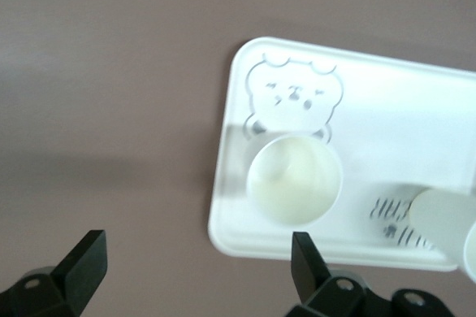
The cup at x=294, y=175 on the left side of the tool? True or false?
False
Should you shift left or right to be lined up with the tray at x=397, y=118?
right
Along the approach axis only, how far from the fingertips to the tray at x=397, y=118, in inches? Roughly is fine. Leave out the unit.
7
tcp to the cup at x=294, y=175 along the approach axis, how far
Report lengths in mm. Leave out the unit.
164
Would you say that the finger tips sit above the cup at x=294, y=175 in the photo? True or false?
False
